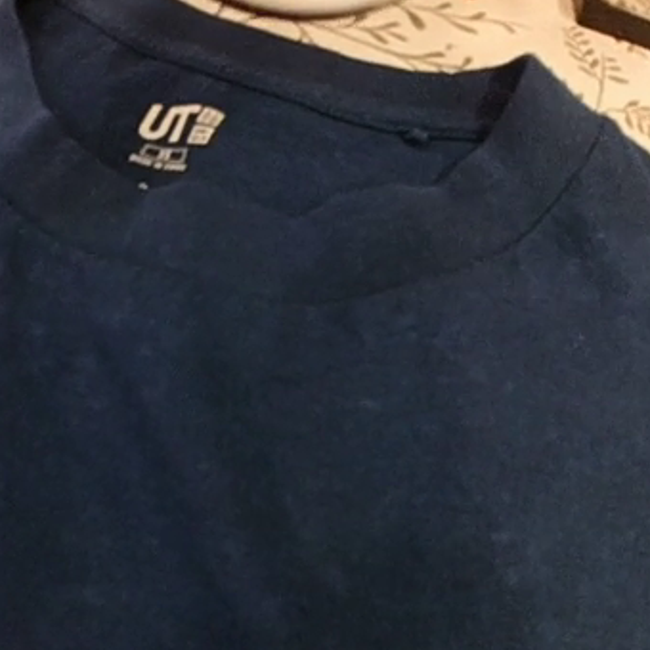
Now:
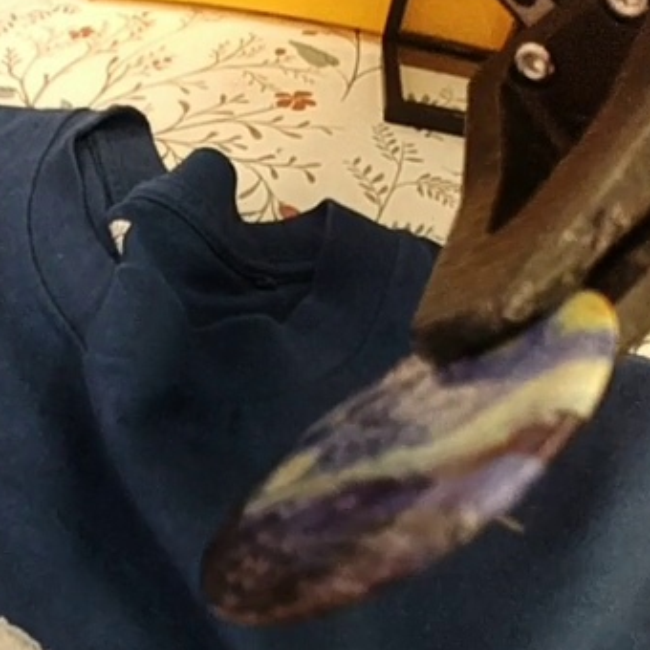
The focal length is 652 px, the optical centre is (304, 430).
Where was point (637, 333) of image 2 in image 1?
moved
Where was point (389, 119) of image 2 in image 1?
[583, 22]
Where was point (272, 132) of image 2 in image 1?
[439, 22]
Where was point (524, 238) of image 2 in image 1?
moved
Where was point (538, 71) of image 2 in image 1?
out of view
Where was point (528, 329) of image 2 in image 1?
moved
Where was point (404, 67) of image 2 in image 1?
out of view
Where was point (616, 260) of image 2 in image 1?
moved
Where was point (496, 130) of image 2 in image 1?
moved
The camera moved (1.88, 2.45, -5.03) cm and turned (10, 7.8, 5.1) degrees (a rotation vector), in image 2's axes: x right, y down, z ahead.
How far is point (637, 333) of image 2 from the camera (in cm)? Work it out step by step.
Same point in image 1: it moved, so can't triangulate
Depth ≈ 5.5 cm
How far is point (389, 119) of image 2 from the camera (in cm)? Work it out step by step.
Same point in image 1: (583, 22)
Lens distortion: too large to triangulate
Depth ≈ 25.1 cm
